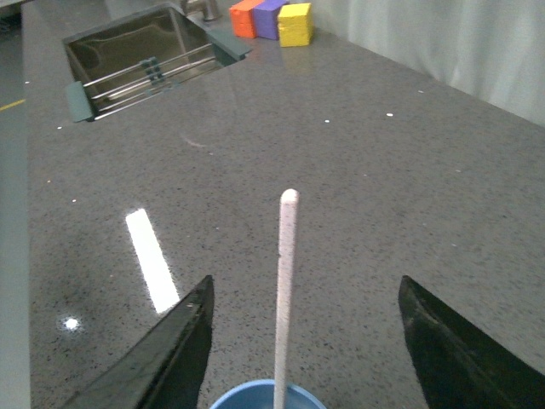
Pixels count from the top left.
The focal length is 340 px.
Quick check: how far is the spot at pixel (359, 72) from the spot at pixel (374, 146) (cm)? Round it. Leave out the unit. 20
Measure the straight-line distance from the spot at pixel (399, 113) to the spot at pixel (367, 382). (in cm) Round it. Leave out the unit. 37
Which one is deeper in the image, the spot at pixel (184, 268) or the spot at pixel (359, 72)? spot at pixel (359, 72)
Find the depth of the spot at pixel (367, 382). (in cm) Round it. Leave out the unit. 26
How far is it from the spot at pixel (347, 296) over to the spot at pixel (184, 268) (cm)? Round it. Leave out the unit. 18
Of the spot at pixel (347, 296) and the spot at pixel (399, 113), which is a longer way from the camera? spot at pixel (399, 113)
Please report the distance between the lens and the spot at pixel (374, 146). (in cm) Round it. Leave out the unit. 45
